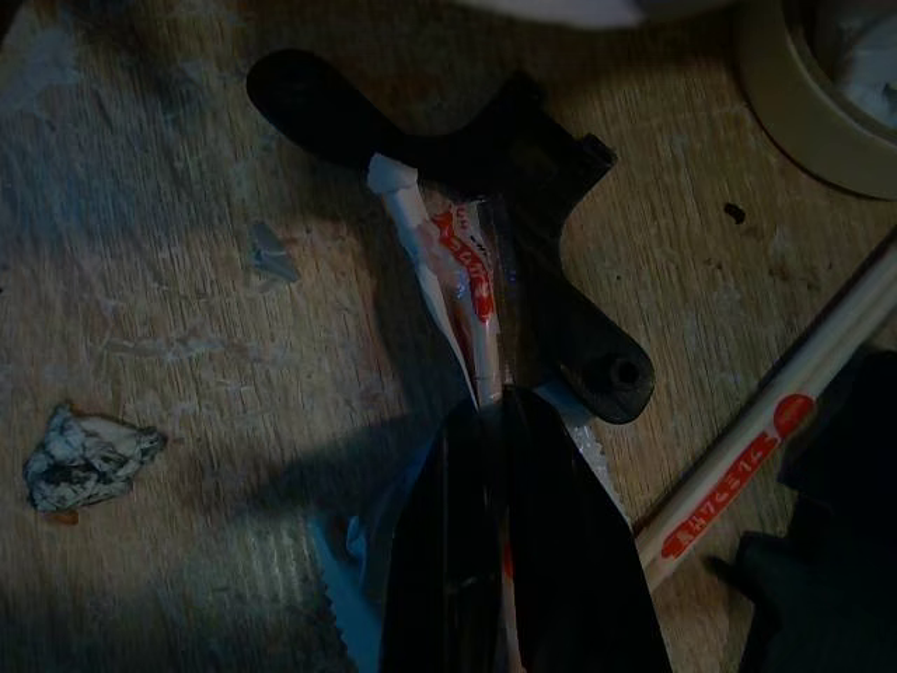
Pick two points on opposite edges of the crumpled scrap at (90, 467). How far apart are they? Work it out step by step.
Physical span ≈ 2.3 cm
Edge pixels: (80, 507), (105, 415)
Apparent span = sqrt((105 - 80)^2 + (507 - 415)^2) = 95 px
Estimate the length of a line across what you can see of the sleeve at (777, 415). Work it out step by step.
Physical span ≈ 1.4 cm
Edge pixels: (755, 397), (797, 432)
Apparent span = sqrt((797 - 755)^2 + (432 - 397)^2) = 55 px
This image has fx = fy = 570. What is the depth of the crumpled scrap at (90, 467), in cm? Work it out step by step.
Distance = focal length * physical span / apparent span = 570 * 2.3 / 95 = 13.8 cm
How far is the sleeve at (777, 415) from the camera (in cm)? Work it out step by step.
Distance = focal length * physical span / apparent span = 570 * 1.4 / 55 = 14.5 cm
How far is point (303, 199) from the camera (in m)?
0.149
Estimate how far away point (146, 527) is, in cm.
14.1
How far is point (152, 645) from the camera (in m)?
0.139
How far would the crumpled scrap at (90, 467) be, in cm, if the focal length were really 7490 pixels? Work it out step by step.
Distance = focal length * physical span / apparent span = 7490 * 2.3 / 95 = 181.3 cm
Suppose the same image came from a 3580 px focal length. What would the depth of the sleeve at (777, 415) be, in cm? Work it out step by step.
Distance = focal length * physical span / apparent span = 3580 * 1.4 / 55 = 91.1 cm
